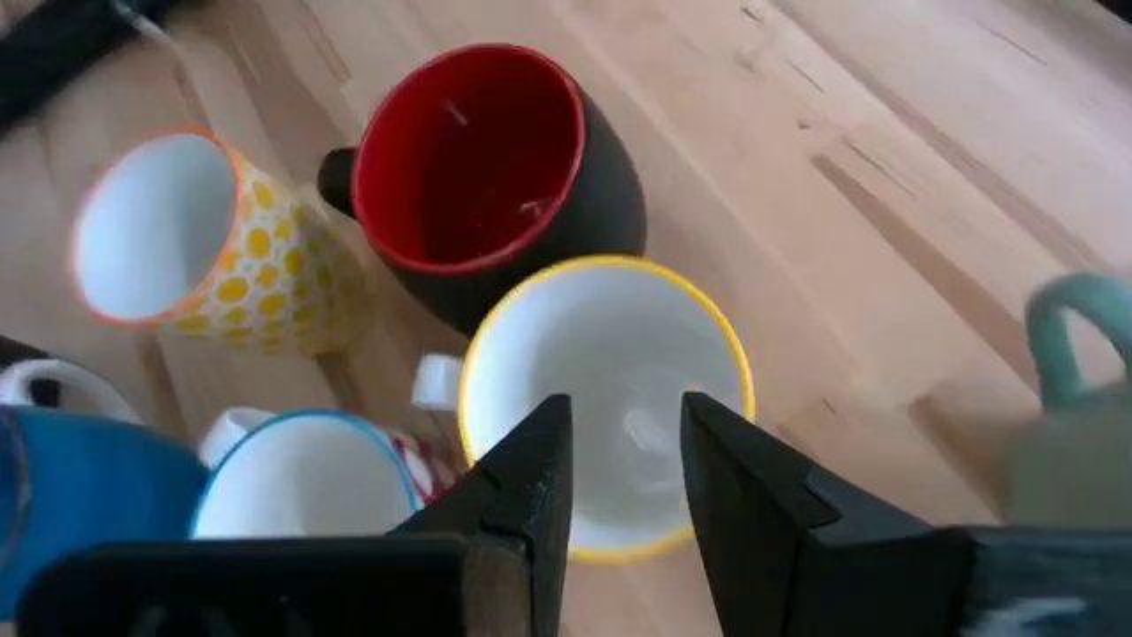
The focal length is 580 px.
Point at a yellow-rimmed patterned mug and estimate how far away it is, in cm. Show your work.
Position in the image: (206, 237)
Edges: (209, 336), (244, 157)
Apparent size = √((244 - 209)² + (336 - 157)²) = 182 px
Actual size ≈ 7.3 cm
Depth = focal length × actual size / apparent size = 580 × 7.3 / 182 = 23.3 cm
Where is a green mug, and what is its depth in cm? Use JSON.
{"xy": [1070, 457], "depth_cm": 16.7}
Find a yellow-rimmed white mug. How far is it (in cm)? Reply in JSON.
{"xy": [607, 333], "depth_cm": 20.3}
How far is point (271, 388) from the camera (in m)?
0.32
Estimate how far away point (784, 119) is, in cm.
28.2
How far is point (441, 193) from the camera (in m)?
0.25
